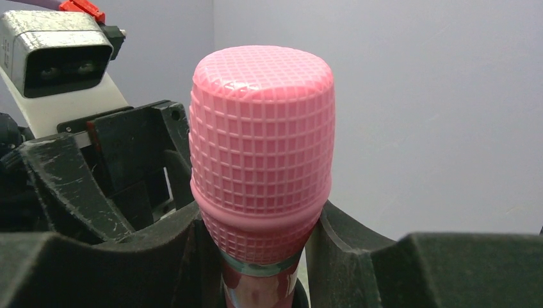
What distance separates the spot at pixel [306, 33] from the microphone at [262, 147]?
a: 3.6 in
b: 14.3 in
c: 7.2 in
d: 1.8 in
b

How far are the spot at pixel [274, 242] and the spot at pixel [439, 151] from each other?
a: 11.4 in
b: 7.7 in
a

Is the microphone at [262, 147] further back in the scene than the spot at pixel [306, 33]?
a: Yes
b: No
b

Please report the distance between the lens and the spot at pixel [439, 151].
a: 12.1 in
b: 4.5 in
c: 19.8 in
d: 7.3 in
a

